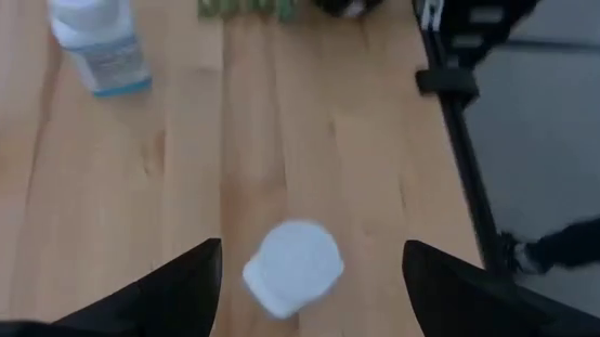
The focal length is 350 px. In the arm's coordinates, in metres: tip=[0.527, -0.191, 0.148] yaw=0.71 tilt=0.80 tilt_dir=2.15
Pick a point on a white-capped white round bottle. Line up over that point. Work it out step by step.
White-capped white round bottle: at (294, 267)
Going straight down, the gripper lands at: (292, 293)
Offset right in the image ≈ 0.001 m
Offset up in the image ≈ 0.011 m
Image right, in the arm's axes = (cos(yaw), sin(yaw)) = (cos(0.71), sin(0.71)) = (0.758, 0.652)
Image up, in the arm's axes = (-sin(yaw), cos(yaw)) = (-0.652, 0.758)
Move = offset right × image right + offset up × image up = 0.001 × (0.758, 0.652) + 0.011 × (-0.652, 0.758) = (-0.006, 0.009) m
New position = tip + move = (0.527, -0.191) + (-0.006, 0.009) = (0.521, -0.182) m
Distance to move = √((-0.006)² + 0.009²) = 0.011 m
Lined up before the move (within 0.02 m)? 0.011 < 0.02, so yes
